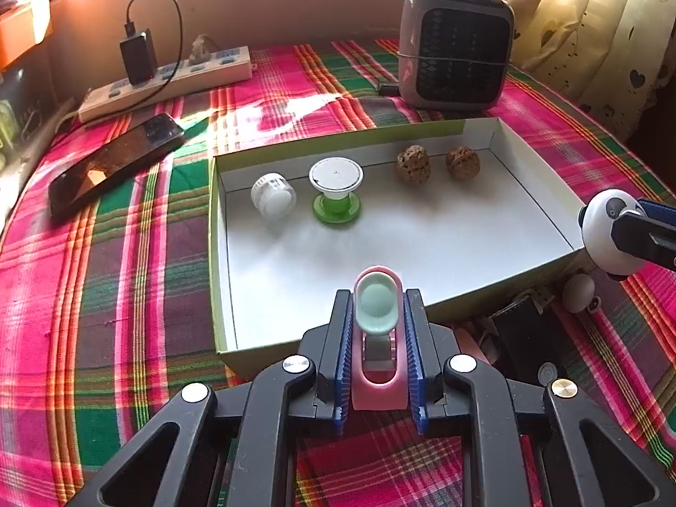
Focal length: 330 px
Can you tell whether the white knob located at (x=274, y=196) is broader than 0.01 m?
Yes

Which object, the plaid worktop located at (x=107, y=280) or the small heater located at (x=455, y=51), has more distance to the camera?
The small heater

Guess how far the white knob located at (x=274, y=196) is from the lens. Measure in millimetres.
About 204 mm

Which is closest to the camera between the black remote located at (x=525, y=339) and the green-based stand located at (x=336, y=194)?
The black remote

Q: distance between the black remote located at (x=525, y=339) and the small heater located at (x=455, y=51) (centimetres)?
About 26 cm

